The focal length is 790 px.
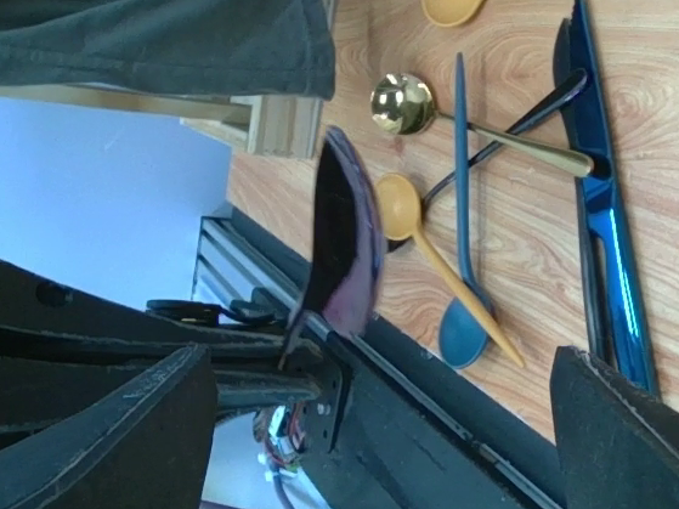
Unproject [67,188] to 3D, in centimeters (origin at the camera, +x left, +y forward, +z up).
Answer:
(28.2, 83.4, 6.8)

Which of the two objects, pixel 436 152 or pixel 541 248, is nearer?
pixel 541 248

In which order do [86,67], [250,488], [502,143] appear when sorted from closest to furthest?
[502,143] < [86,67] < [250,488]

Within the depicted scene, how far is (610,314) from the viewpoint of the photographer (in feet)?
1.12

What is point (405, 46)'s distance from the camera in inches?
20.74

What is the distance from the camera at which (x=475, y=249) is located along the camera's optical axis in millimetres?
445

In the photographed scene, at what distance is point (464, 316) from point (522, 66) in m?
0.14

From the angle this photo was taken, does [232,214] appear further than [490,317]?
Yes

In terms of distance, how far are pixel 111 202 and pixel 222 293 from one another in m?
0.16

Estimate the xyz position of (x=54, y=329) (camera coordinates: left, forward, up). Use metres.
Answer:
(0.073, 0.206, -0.020)

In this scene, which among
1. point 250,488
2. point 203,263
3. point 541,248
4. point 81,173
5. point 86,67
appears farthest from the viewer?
point 203,263

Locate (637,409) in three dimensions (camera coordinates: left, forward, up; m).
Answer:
(-0.040, 0.102, -0.021)

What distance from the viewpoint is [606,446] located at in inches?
4.16

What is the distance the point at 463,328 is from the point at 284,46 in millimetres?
226

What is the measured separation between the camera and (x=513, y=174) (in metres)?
0.42

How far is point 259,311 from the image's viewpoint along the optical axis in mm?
694

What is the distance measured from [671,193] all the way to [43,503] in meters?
0.30

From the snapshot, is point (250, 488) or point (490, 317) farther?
point (250, 488)

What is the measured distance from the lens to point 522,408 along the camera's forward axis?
0.40 m

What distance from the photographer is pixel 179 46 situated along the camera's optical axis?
19.39 inches

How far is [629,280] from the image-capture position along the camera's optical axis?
334 mm

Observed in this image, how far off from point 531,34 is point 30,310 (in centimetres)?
30.1

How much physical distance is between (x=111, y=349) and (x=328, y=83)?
1.130 ft
